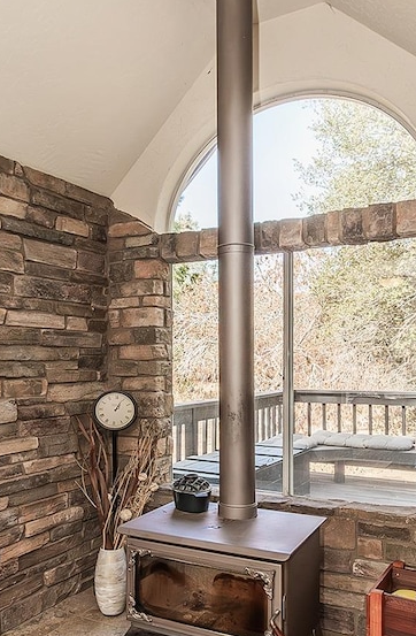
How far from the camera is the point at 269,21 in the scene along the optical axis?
320 cm

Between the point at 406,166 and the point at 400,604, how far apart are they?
2.11m

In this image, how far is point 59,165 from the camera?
330 centimetres

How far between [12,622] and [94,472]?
93 cm

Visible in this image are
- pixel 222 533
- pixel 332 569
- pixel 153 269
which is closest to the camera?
pixel 222 533

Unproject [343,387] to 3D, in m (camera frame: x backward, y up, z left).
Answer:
(-2.97, -0.39, -0.74)

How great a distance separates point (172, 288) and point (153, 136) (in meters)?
0.94

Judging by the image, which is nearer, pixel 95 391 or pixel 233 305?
pixel 233 305

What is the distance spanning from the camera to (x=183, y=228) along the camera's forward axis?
3551mm

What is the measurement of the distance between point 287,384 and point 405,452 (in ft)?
2.39

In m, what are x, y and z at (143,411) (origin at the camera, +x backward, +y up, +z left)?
(-3.47, -0.60, 0.41)

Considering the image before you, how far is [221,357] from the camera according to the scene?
8.40 ft

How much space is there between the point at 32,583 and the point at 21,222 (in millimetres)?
2022

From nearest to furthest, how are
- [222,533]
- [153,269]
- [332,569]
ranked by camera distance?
[222,533], [332,569], [153,269]

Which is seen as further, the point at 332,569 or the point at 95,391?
the point at 95,391

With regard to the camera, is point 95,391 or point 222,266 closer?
point 222,266

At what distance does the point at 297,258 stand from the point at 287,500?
1355mm

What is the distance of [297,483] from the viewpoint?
3.05m

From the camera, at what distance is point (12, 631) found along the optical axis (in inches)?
111

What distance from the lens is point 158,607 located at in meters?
2.37

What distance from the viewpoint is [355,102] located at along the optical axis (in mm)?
3066

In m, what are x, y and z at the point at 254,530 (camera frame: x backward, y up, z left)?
(-2.27, -0.92, -0.20)

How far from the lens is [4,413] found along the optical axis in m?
2.91
